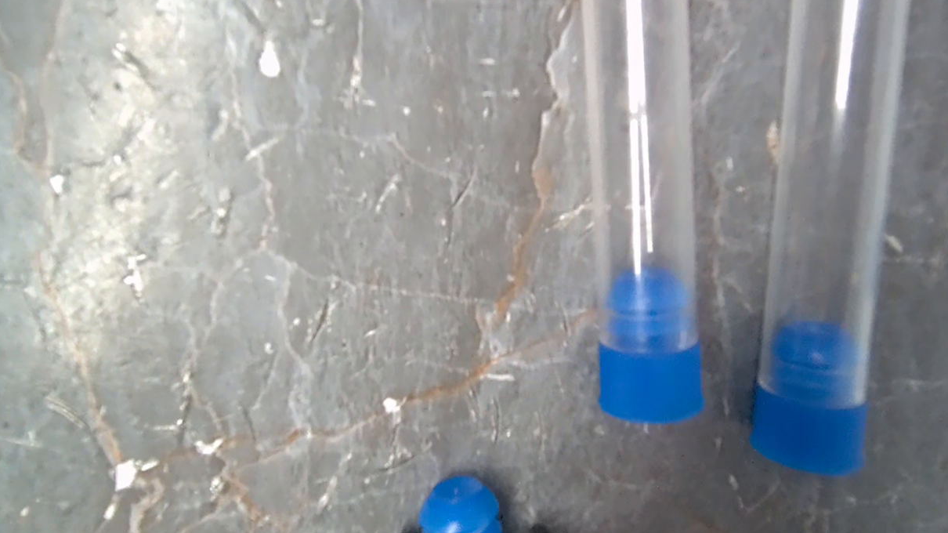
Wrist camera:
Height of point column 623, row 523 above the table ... 0.0cm.
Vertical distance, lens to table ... 9.0cm.
